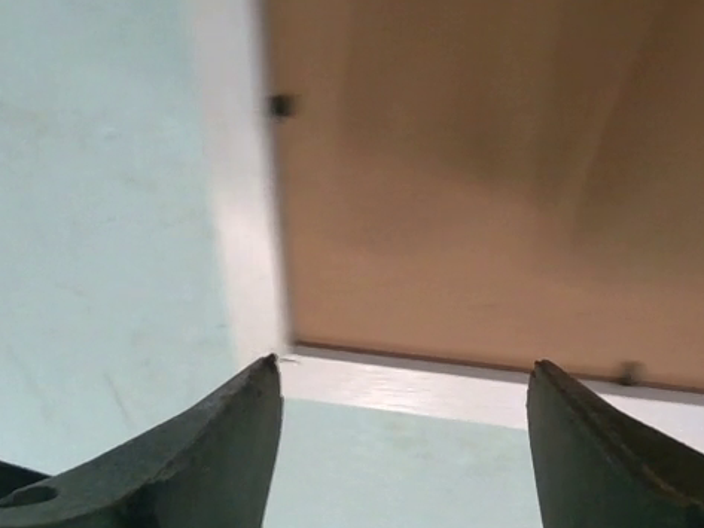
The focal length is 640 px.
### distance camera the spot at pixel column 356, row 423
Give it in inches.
9.3 inches

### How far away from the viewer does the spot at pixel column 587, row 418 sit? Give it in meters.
0.101 meters

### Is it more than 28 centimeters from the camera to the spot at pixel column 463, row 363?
no

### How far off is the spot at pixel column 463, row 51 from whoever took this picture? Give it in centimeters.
14.6 centimeters

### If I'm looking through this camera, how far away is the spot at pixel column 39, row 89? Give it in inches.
8.0 inches

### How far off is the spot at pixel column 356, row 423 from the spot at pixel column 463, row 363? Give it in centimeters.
6.5 centimeters

